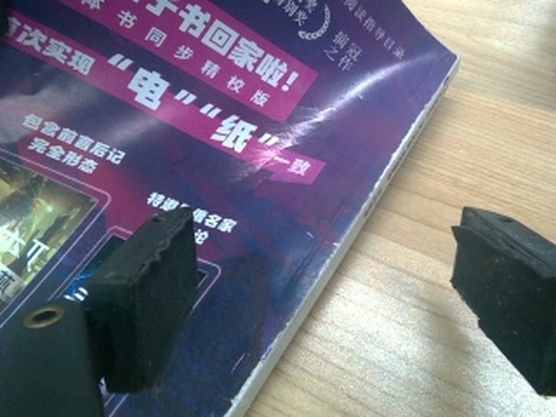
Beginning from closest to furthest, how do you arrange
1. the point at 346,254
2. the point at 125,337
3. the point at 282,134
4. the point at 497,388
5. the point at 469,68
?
1. the point at 125,337
2. the point at 497,388
3. the point at 346,254
4. the point at 282,134
5. the point at 469,68

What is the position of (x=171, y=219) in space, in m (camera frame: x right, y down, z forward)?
(-0.023, 0.002, 0.083)

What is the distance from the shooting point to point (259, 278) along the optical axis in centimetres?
10.8

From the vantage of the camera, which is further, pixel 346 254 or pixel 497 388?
pixel 346 254

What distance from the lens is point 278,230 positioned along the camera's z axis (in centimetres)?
11.7

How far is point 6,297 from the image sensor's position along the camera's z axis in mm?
116

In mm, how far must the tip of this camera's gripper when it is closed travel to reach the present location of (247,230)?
24

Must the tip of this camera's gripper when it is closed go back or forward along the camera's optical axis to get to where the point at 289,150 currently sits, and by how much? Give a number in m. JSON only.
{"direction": "forward", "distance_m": 0.023}

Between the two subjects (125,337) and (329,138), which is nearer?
(125,337)

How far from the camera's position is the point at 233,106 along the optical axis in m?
0.144

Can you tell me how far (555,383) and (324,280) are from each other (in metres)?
0.058

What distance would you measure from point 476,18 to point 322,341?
0.561ft

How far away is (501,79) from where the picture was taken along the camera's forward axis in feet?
0.504

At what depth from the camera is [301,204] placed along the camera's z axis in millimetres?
121

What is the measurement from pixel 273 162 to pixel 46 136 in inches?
3.21

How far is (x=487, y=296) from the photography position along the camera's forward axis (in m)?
0.075

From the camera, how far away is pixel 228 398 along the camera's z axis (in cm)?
9.2

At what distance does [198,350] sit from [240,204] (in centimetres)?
4.6

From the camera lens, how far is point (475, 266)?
0.078 metres

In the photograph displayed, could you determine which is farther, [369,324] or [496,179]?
[496,179]

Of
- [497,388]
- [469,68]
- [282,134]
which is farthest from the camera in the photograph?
[469,68]

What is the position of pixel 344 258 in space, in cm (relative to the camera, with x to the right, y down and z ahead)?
(2.1, 1.6, 11.8)

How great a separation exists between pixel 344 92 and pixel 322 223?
60 mm

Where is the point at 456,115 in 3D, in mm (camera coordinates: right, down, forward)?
(70, -37, 145)

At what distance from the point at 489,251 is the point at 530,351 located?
0.75 inches

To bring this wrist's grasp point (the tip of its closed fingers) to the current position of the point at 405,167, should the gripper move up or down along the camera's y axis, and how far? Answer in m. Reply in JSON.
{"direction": "up", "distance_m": 0.021}

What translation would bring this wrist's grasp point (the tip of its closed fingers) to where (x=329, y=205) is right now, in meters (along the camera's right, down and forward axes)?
(0.003, -0.007, 0.007)
